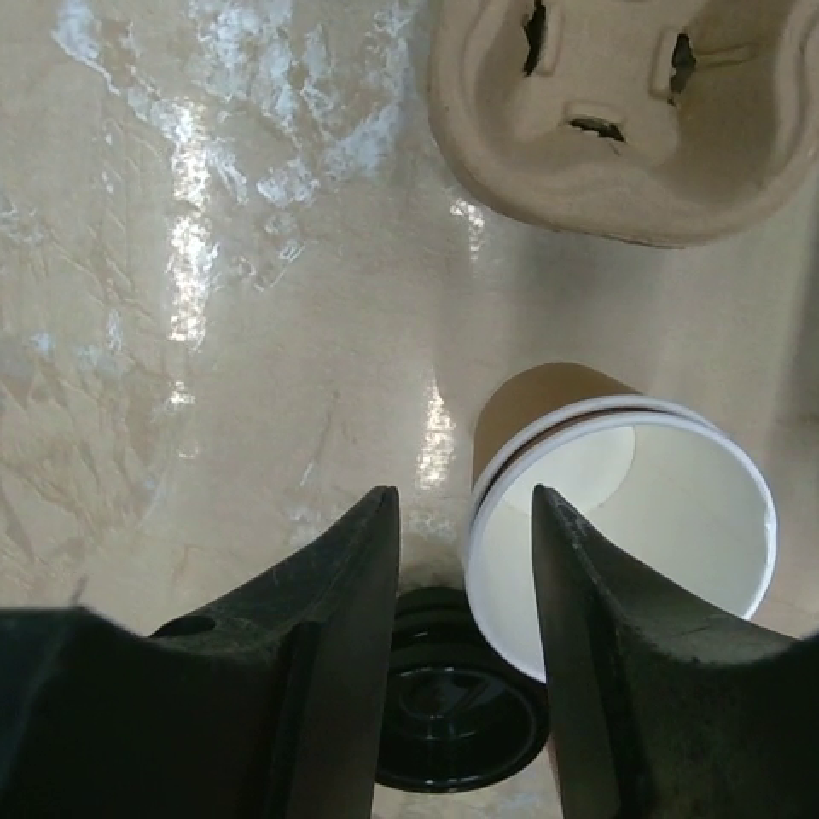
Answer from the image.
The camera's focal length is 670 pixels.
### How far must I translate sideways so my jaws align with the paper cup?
For the fingers to line up with the paper cup, the hand should shift 7.1 centimetres to the right.

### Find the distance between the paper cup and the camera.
Measured from the camera, the paper cup is 25.9 centimetres away.

